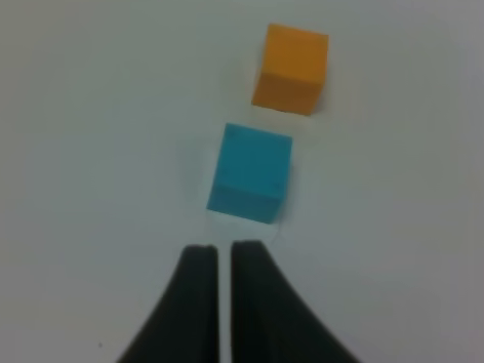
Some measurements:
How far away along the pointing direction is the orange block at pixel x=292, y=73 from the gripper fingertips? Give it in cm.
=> About 26.6 centimetres.
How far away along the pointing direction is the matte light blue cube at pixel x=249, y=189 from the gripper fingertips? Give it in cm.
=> About 20.3 centimetres.
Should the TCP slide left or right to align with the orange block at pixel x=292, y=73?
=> Right.
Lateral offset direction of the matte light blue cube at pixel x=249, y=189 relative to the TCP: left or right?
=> Right.
